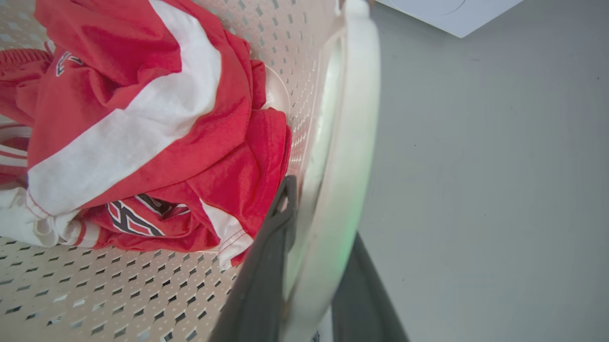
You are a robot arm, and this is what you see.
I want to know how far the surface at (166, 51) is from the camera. It's roughly 17.3cm from the lens.
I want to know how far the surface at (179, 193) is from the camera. It's roughly 17.1cm from the lens.
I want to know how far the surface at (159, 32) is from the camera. It's roughly 16.5cm from the lens.
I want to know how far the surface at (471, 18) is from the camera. It's roughly 36.3cm from the lens.
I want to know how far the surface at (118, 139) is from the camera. It's roughly 15.6cm from the lens.
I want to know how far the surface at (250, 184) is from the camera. It's roughly 17.7cm from the lens.
